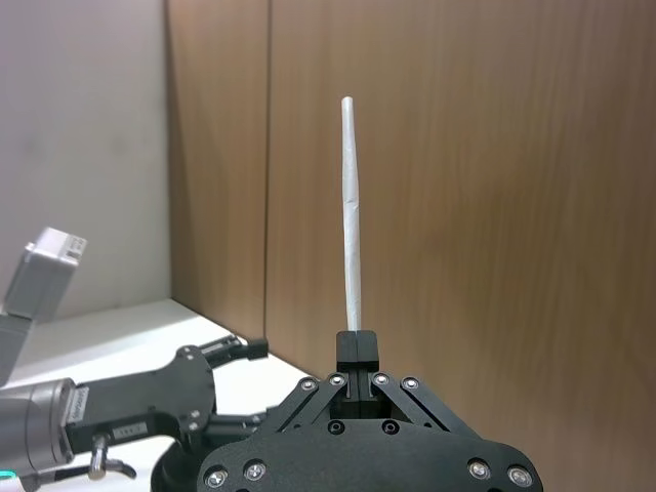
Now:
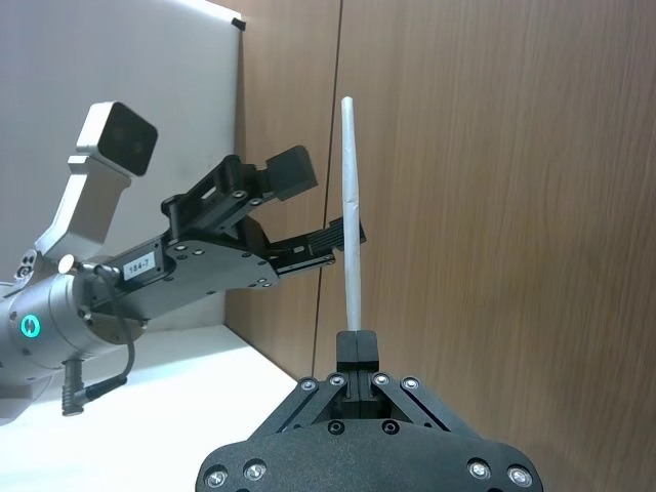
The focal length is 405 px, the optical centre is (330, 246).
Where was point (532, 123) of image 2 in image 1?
[445, 95]
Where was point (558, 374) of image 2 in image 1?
[471, 304]
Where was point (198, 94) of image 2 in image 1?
[125, 66]
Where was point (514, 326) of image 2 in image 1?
[436, 269]
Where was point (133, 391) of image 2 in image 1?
[88, 366]
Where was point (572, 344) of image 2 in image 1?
[481, 279]
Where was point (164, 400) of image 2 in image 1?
[122, 371]
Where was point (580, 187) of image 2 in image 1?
[483, 149]
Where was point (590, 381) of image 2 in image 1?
[495, 306]
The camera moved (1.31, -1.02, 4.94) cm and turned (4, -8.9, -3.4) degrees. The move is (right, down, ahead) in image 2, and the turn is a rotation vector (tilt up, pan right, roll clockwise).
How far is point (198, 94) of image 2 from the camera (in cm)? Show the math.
Match in image 1: (125, 66)
Lens distortion: small
Without the rotation = (125, 66) rotated by (-4, 8.9, 3.4) degrees = (212, 99)
Parallax in x = 212 - 198 = 14 px
Pixels from centre = 212 - 330 = -118 px
Depth = (focal length * move right - pixels from centre * move ahead) / parallax = (405 * 1.31 - (-118) * 4.94) / 14 = (530.55 - (-582.92)) / 14 = 1113.47 / 14 = 79.5 cm
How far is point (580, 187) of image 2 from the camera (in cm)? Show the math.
Match in image 1: (483, 149)
Lens distortion: small
Without the rotation = (483, 149) rotated by (-4, 8.9, 3.4) degrees = (562, 184)
Parallax in x = 562 - 580 = -18 px
Pixels from centre = 562 - 330 = 232 px
Depth = (focal length * move right - pixels from centre * move ahead) / parallax = (405 * 1.31 - 232 * 4.94) / (-18) = (530.55 - 1146.08) / (-18) = -615.53 / (-18) = 34.2 cm
